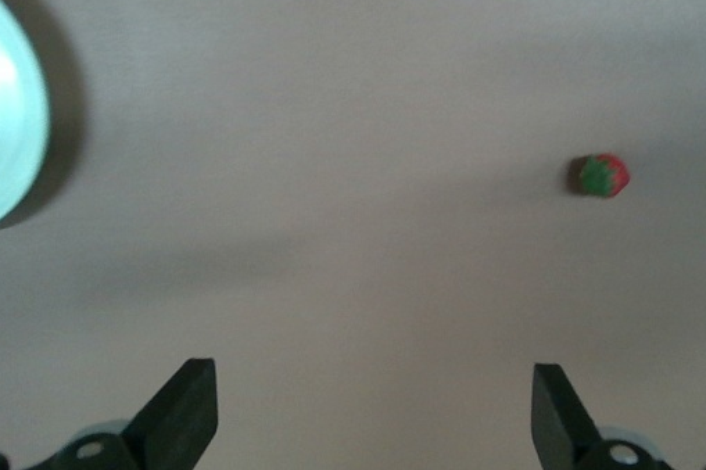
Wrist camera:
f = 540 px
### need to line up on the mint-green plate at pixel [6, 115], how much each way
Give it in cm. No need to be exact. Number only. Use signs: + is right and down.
-26, -9

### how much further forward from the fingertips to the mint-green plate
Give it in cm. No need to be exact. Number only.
20

